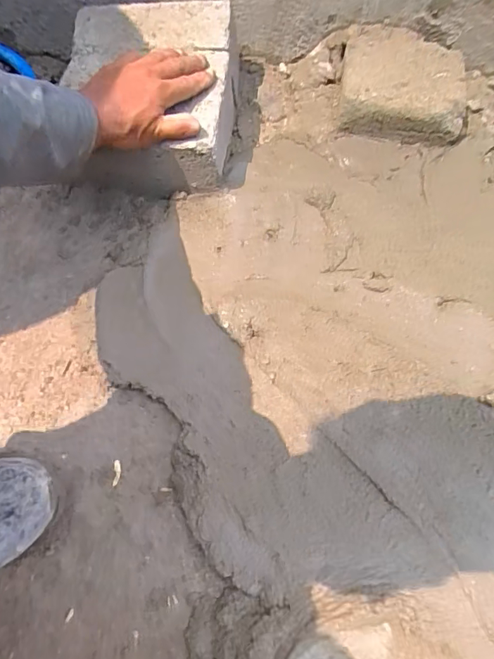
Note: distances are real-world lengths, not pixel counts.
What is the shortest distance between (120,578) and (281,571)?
0.159 m

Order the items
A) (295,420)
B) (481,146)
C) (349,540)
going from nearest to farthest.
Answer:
(349,540)
(295,420)
(481,146)

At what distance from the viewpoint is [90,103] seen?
46.6cm

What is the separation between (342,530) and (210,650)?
0.516 ft

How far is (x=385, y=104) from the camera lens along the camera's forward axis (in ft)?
1.891

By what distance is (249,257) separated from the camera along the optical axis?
0.562 metres

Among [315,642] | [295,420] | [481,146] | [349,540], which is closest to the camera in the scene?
[315,642]

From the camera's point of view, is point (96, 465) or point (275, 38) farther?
point (275, 38)

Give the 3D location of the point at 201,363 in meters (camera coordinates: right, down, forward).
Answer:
(-0.049, 0.036, 0.513)

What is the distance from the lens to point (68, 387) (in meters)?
0.534

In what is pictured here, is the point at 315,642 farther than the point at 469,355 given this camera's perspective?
No

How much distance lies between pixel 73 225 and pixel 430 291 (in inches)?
17.42

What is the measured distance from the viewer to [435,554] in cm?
43.1

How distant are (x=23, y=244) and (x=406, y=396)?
476mm

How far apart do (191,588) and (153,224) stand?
1.311ft

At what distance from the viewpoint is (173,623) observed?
44.4 cm

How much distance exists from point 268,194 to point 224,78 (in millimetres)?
139

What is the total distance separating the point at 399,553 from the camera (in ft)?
1.414

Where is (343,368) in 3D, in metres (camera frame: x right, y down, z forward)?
(0.103, 0.042, 0.511)

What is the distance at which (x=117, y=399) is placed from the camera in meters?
0.525

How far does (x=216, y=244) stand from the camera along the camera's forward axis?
57.0 cm

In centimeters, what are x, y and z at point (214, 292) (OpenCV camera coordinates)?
(-3.7, -4.2, 54.4)

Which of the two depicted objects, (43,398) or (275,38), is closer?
(43,398)
